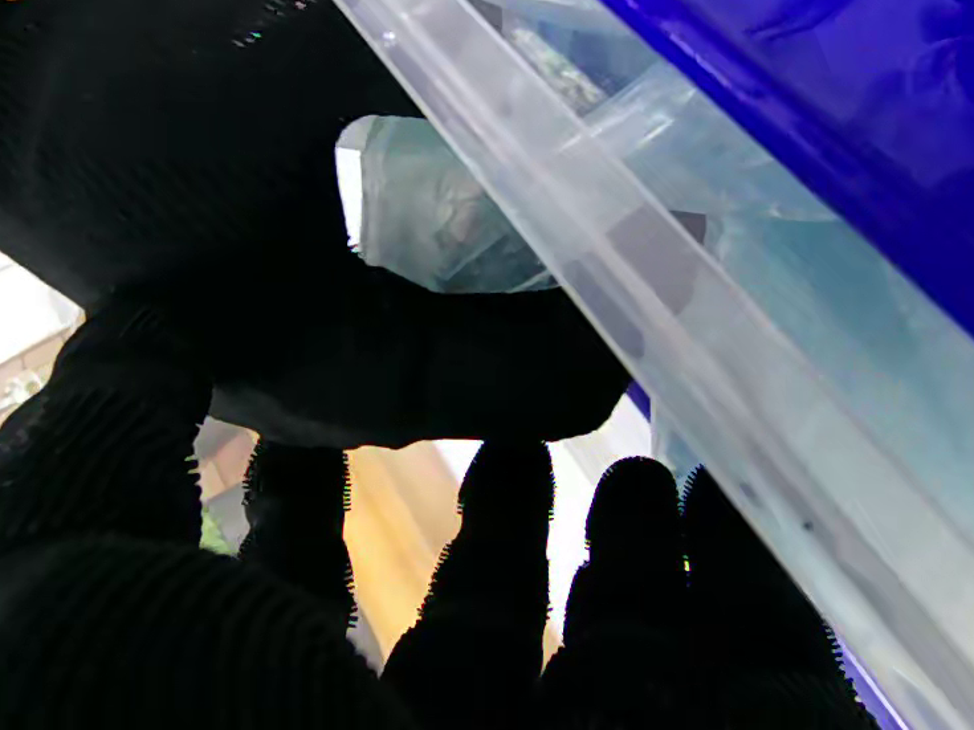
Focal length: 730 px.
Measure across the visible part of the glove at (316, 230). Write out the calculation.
Actual size ≈ 12.4 cm
Opposite edges: (9, 2), (586, 430)
Apparent size = √((586 - 9)² + (430 - 2)²) = 718 px
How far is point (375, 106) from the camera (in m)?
0.118
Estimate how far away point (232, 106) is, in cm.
11.2
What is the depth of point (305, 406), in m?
0.127
